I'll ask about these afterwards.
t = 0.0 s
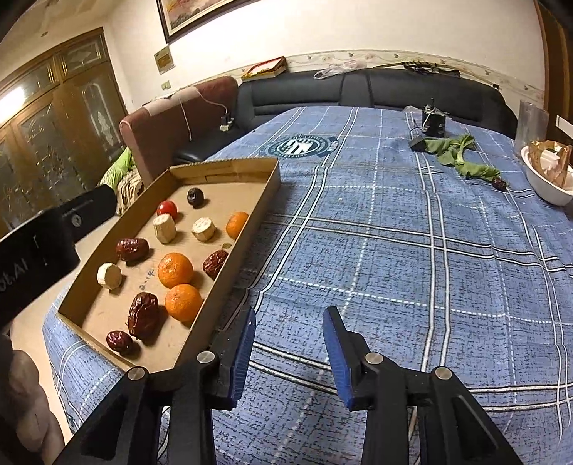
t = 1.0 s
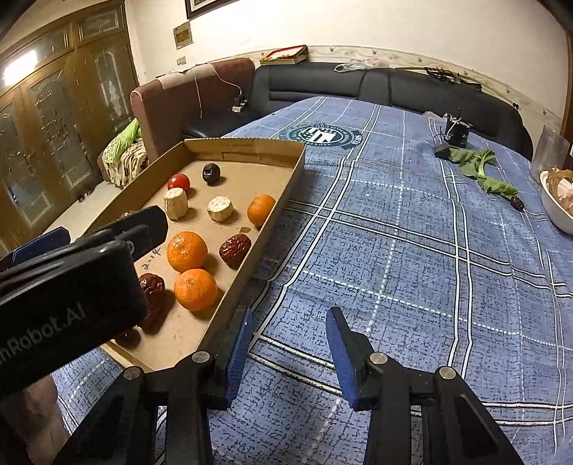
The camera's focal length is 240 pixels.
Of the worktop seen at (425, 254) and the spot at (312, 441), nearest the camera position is the spot at (312, 441).
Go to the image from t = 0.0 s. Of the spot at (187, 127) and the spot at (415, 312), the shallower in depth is the spot at (415, 312).
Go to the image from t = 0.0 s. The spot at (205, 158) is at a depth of 4.5ft.
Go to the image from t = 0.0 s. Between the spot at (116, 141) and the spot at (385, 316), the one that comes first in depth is the spot at (385, 316).
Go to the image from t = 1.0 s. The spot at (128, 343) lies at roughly 0.5ft from the camera.
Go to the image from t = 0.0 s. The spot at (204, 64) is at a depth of 5.6ft.
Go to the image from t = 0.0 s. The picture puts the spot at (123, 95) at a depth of 7.9ft.
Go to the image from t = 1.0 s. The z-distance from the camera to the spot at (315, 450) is 0.3ft.
